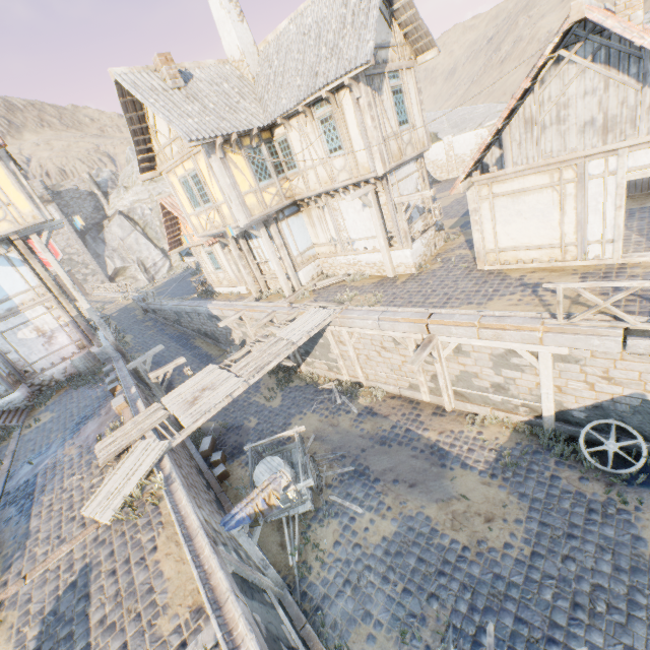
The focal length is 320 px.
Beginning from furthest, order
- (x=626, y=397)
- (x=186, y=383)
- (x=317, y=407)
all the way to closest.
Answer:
(x=317, y=407), (x=186, y=383), (x=626, y=397)

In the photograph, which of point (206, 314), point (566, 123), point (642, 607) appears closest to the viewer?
point (642, 607)

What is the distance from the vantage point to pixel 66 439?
441 inches

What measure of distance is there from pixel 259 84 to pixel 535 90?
1040 cm

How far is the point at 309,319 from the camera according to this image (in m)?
12.2

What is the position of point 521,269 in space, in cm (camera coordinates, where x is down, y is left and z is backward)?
(-179, -634, -1048)

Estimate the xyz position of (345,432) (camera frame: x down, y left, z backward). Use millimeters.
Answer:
(3815, -741, -11570)

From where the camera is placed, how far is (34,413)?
1428 centimetres

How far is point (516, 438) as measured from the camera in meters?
9.16

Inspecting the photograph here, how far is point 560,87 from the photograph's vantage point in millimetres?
7758

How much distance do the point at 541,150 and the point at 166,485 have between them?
12588 millimetres

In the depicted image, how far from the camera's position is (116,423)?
10.7m

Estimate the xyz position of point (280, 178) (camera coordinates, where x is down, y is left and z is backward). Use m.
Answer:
(-6.21, 1.87, -13.76)

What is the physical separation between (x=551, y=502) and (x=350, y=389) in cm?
724

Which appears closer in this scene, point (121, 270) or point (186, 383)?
point (186, 383)

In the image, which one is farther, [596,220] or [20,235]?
[20,235]

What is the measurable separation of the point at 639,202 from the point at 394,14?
1095 cm

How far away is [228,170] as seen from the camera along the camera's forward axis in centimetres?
1201

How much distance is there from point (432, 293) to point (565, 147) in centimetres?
511

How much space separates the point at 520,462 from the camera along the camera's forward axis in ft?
28.0

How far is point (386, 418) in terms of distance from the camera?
1145 cm

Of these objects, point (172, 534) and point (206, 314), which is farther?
point (206, 314)

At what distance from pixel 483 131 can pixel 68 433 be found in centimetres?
3143
